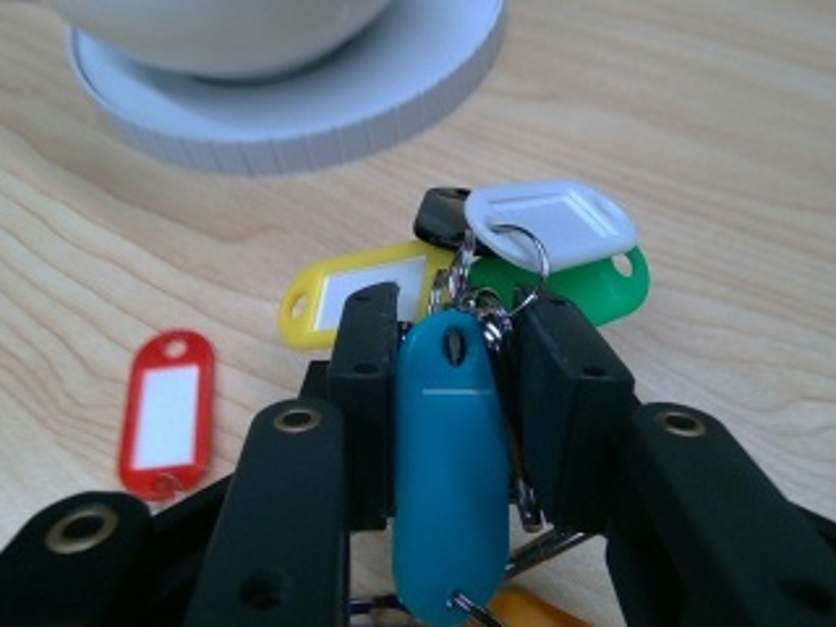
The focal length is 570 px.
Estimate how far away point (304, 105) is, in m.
0.185
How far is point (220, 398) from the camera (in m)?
0.150
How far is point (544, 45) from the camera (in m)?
0.215
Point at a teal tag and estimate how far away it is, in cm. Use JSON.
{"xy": [450, 458], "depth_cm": 8.3}
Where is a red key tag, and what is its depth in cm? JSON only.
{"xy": [168, 408], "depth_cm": 14.4}
